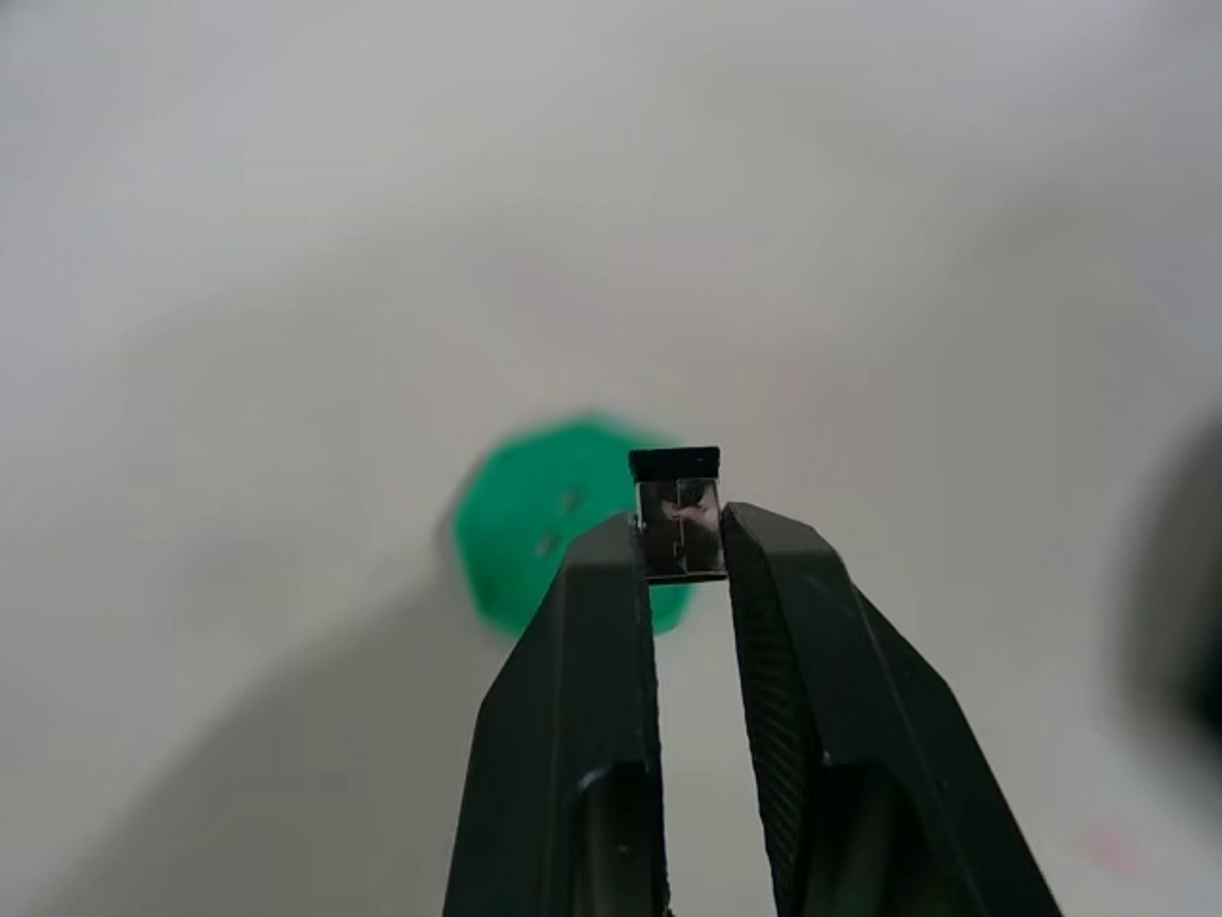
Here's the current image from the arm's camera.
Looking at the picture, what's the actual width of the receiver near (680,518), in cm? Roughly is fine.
Around 1 cm across.
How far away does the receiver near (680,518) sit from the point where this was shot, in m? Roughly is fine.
Maybe 0.10 m.
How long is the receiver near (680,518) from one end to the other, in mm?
Approximately 19 mm.
